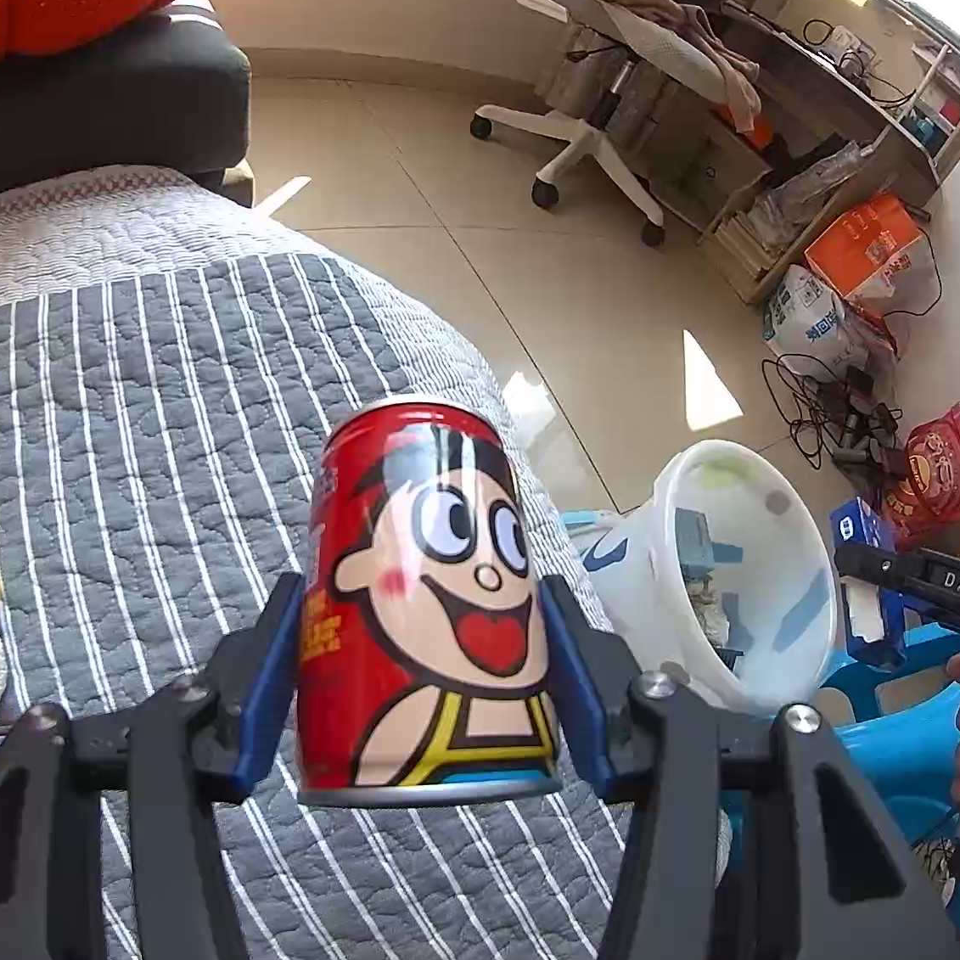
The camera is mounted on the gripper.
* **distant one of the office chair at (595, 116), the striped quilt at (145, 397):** The office chair
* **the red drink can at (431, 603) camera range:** 9.1 cm
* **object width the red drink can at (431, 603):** 4.8 cm
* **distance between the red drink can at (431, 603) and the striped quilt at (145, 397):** 23.1 cm
